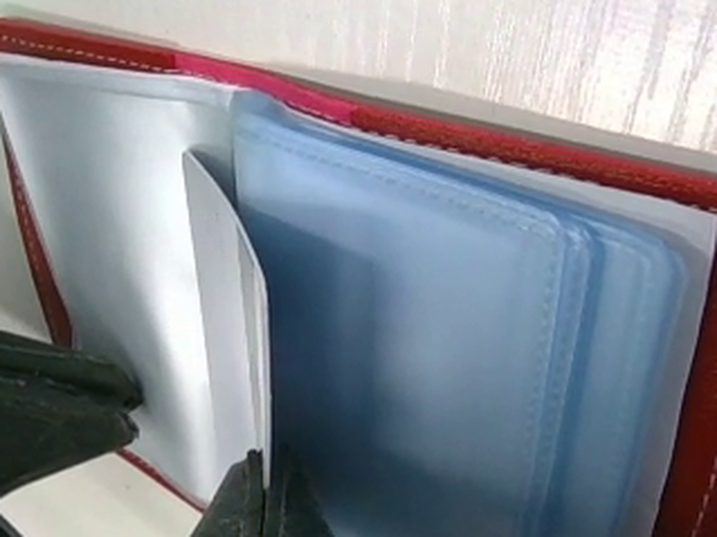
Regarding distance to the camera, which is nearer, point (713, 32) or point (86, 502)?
point (713, 32)

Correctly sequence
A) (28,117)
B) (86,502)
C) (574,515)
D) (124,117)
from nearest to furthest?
(574,515) → (124,117) → (28,117) → (86,502)

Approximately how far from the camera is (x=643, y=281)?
9.9 cm

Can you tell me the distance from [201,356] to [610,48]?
102 millimetres

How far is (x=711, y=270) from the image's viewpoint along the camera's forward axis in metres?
0.10

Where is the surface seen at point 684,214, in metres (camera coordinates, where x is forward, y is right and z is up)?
(0.098, 0.035, 0.006)

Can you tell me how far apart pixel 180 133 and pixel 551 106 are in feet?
0.23

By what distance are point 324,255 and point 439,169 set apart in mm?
25

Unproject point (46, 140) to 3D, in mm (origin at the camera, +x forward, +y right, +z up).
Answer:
(183, -65, 26)

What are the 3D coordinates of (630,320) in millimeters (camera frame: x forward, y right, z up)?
(101, 31, -6)

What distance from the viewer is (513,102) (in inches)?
4.38

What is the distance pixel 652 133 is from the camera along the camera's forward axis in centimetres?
10.1

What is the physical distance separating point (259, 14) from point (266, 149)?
2.0 centimetres

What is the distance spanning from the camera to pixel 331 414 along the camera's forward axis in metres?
0.14

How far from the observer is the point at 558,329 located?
108 mm

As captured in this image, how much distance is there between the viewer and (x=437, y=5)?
0.374 feet

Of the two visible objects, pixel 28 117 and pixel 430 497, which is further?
pixel 28 117

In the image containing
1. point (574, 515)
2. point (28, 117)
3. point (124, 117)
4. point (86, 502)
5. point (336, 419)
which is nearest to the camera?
point (574, 515)

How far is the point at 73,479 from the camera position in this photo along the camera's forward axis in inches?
9.84

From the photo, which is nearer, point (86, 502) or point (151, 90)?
point (151, 90)

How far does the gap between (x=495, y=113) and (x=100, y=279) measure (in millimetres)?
107

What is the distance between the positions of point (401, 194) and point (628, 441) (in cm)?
4.3

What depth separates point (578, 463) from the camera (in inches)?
4.43
